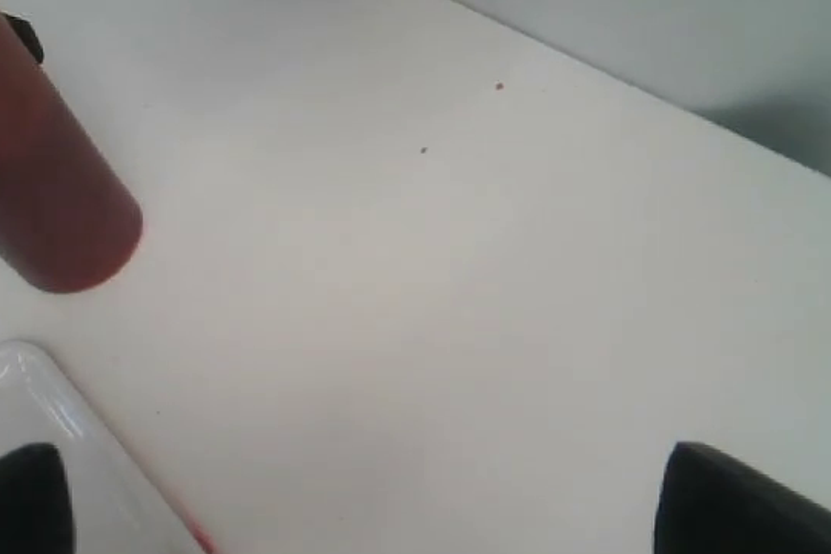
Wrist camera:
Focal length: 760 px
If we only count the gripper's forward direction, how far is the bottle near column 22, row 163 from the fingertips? 8.8 in
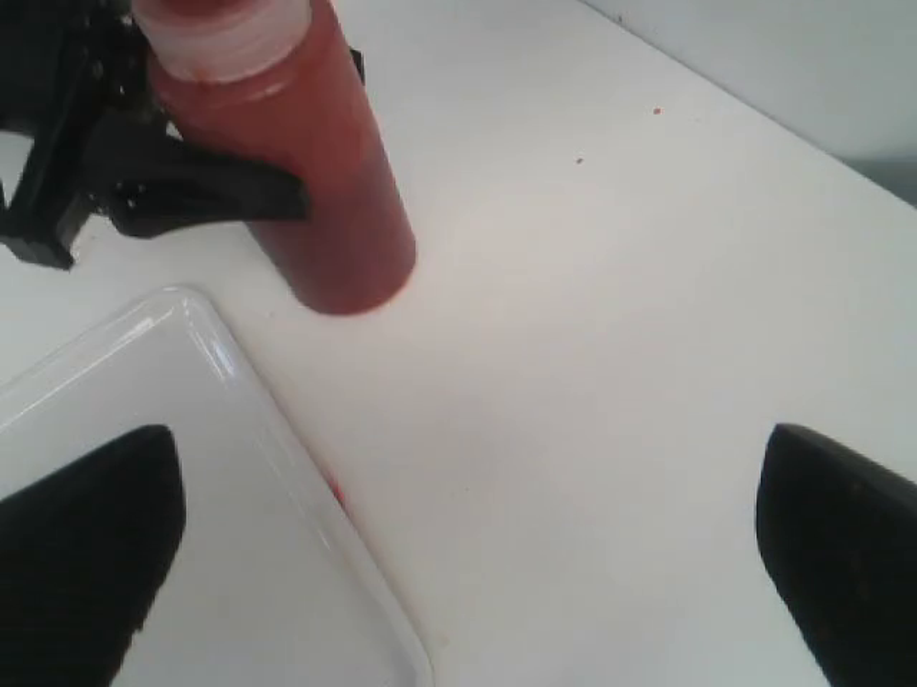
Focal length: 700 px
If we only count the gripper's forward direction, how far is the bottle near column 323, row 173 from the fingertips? 6.4 in
